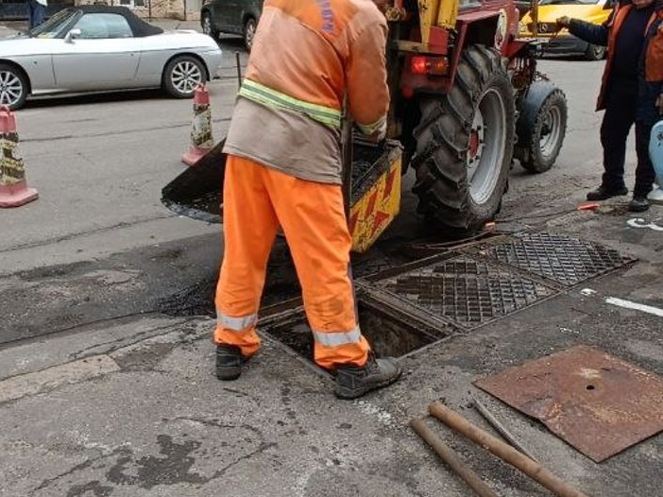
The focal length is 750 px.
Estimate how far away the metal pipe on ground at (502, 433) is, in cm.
304.5
